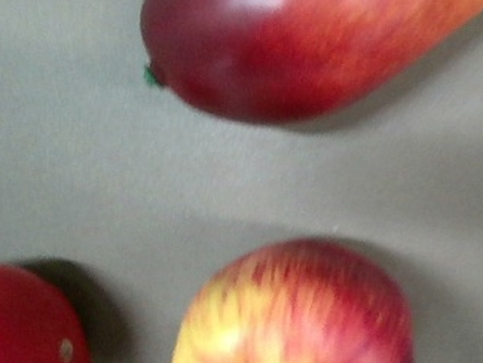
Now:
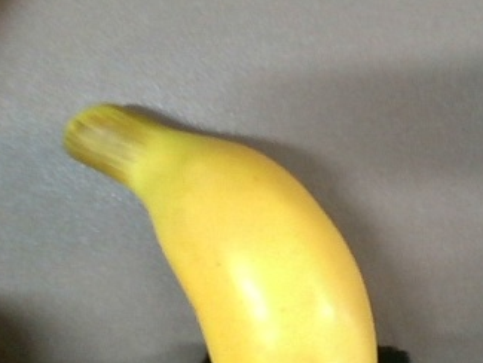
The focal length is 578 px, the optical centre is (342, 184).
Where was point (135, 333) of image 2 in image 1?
out of view
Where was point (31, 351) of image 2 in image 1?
[434, 302]
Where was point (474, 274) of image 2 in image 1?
out of view
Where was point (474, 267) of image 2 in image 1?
out of view
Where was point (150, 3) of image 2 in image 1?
out of view
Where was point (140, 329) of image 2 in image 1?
out of view
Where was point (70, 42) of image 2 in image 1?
out of view
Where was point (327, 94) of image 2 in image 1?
out of view
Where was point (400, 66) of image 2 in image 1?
out of view
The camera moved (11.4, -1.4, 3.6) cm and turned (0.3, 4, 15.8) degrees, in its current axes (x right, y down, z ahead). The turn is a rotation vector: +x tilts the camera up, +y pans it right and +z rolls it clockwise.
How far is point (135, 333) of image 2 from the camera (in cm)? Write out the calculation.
Same point in image 1: out of view, so can't triangulate
Estimated depth ≈ 15.9 cm
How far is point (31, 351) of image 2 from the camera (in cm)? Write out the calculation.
Same point in image 1: (434, 302)
Lens distortion: small
Without the rotation = (434, 302) rotated by (-0.3, -4, -15.8) degrees = (422, 280)
Shift in x = 422 − 31 = 391 px
Pixels from centre = 422 − 342 = 80 px
Depth = (focal length × move right − pixels from centre × move ahead) ÷ shift = (578 × 11.4 − 80 × 3.6) ÷ 391 = (6589.2 − 288) ÷ 391 = 6301.2 ÷ 391 = 16.1 cm
